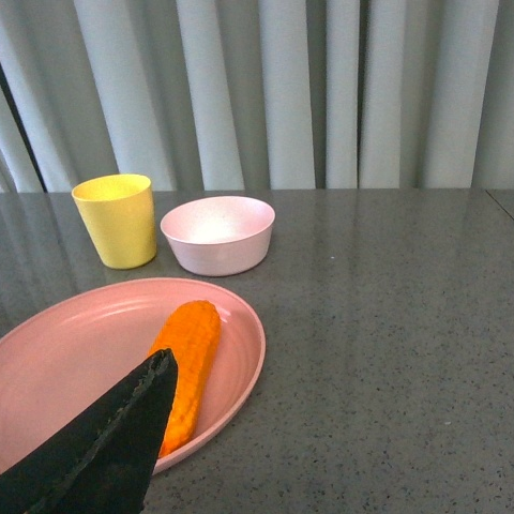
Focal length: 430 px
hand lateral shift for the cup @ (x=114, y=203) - Left by 0.187 m
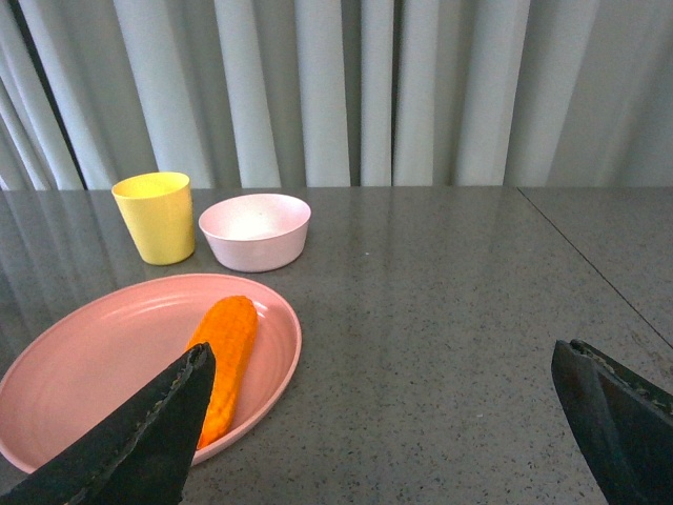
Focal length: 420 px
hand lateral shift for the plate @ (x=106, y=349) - Left by 0.191 m
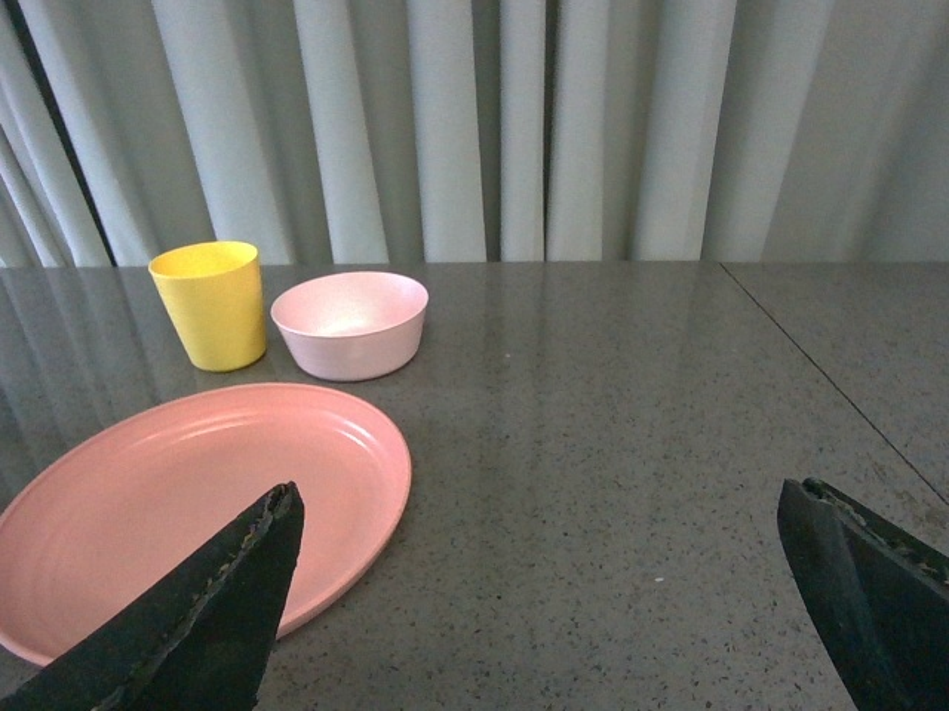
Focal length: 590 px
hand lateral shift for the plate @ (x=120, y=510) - Left by 0.201 m
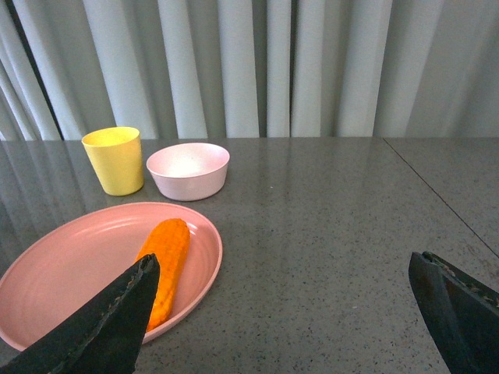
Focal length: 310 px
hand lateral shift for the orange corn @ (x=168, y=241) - Left by 0.088 m
